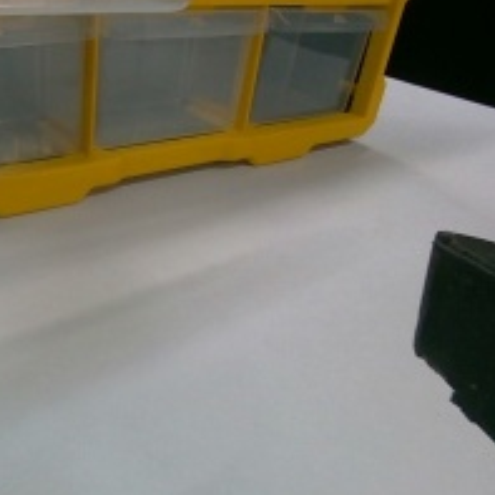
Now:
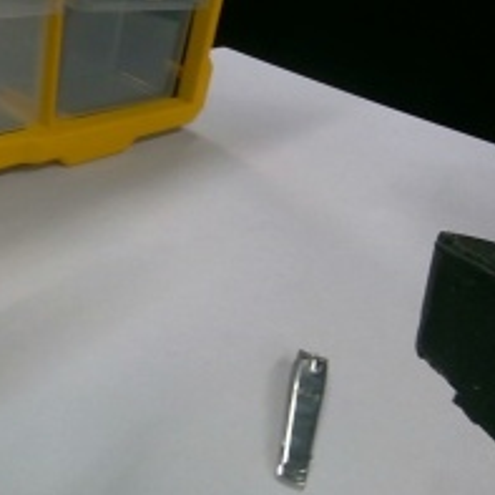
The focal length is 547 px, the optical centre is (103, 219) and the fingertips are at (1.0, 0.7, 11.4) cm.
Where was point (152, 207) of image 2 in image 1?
[335, 200]
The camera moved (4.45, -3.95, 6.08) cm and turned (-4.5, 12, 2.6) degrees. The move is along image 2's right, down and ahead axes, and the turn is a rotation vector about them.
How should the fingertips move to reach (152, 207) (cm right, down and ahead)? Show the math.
Match in image 1: (335, 200)
Lens distortion: small
With the camera's turn undone = (335, 200) rotated by (4.5, -12, -2.6) degrees = (208, 152)
Disparity in x = 208 − 152 = 56 px
Pixels from centre = 208 − 103 = 105 px
Depth = (focal length × move right − pixels from centre × move ahead) ÷ disparity = (547 × 4.45 − 105 × 6.08) ÷ 56 = (2434.15 − 638.4) ÷ 56 = 1795.75 ÷ 56 = 32.1 cm
Right of the camera = (x − centre x) × depth ÷ focal length = (152 − 103) × 32.1 ÷ 547 = 2.9 cm
Down from the camera = (y − centre y) × depth ÷ focal length = (207 − 219) × 32.1 ÷ 547 = -0.7 cm
Offset = (right, down, depth) − fingertips = (2.9, -0.7, 32.1) − (1.0, 0.7, 11.4) = (1.9, -1.4, 20.7) cm
Between the fingers? no
